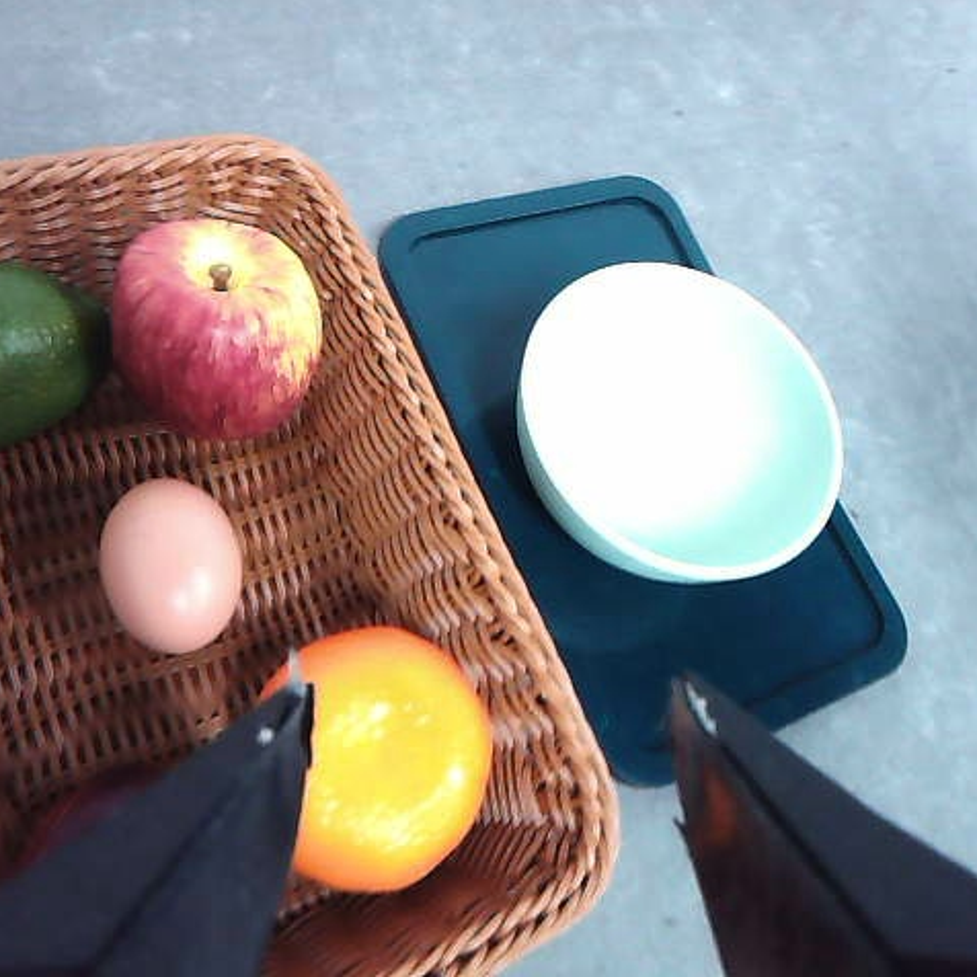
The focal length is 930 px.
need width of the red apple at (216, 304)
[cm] It measures about 6.7 cm.
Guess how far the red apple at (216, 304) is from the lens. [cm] Around 30.3 cm.
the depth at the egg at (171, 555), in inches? Looks like 11.8 in.
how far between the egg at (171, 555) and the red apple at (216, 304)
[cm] Somewhere around 8.2 cm.
